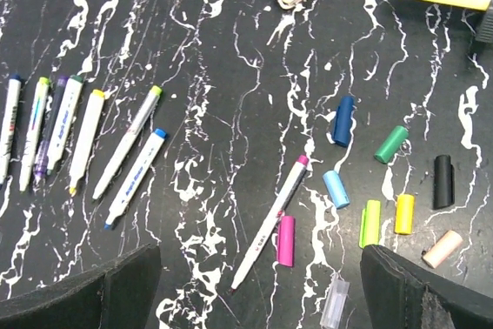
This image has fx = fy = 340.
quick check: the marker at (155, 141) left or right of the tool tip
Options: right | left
left
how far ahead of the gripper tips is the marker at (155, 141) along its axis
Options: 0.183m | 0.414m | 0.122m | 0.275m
0.183m
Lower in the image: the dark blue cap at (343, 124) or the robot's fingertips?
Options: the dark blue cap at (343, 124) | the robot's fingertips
the robot's fingertips
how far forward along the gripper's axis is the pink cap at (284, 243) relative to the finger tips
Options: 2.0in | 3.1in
3.1in
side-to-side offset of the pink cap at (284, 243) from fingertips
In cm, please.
right: 1.4cm
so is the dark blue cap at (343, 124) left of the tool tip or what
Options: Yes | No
No
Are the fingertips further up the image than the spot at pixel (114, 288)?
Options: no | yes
yes
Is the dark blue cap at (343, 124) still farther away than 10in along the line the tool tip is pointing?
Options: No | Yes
No
